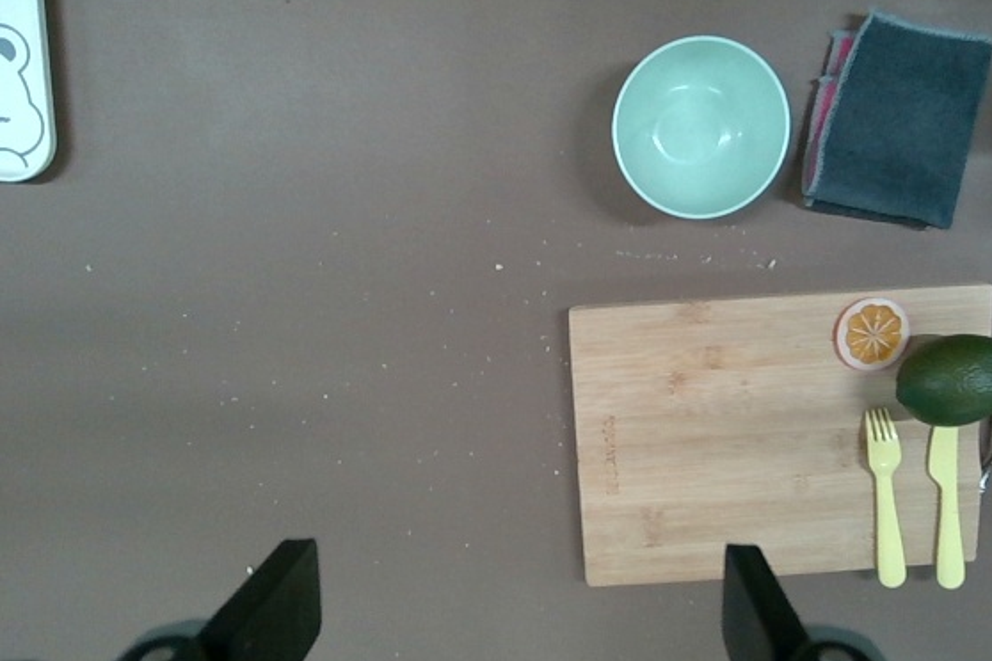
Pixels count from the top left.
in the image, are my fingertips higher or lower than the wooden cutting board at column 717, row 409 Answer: In the image, the fingertips appear lower than the wooden cutting board at column 717, row 409.
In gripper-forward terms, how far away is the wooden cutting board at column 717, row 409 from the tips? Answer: That'd be 37.1 cm.
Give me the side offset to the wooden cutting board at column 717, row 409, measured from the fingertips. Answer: 12.7 cm to the right, roughly.
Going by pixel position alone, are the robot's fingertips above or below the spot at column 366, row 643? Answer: The robot's fingertips appear above the spot at column 366, row 643 in the photo.
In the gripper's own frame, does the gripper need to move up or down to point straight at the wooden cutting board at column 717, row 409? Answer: Go down.
